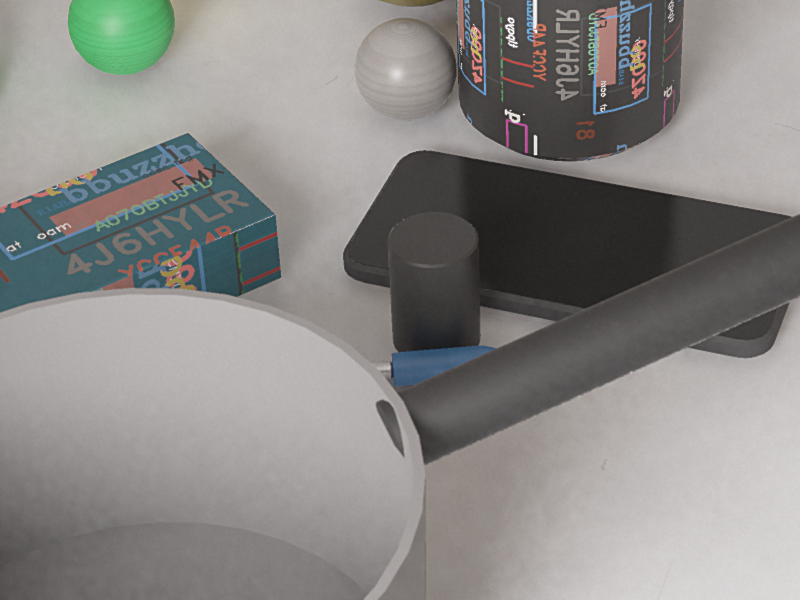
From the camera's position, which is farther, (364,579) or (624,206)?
(624,206)

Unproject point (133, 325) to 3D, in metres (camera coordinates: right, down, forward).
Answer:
(-0.079, 0.008, 0.705)

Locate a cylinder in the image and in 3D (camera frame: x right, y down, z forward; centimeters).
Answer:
[434, 282], at (1.1, -0.6, 78.9)

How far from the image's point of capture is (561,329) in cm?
66.4

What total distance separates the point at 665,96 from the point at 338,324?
0.163 metres

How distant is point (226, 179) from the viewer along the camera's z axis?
2.792 feet

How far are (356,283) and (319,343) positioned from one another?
0.170 m

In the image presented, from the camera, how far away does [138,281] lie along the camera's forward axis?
0.815m

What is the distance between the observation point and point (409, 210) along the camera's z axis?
86.9 centimetres

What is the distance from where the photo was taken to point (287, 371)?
0.698 metres

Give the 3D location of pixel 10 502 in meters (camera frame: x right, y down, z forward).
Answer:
(-0.120, 0.062, 0.730)

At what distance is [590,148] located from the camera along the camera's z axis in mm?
892

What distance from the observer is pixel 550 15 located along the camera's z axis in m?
0.855

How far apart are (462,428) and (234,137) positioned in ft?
0.973

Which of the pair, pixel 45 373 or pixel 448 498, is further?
pixel 448 498

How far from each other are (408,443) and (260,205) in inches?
8.39

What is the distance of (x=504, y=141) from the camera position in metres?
0.900
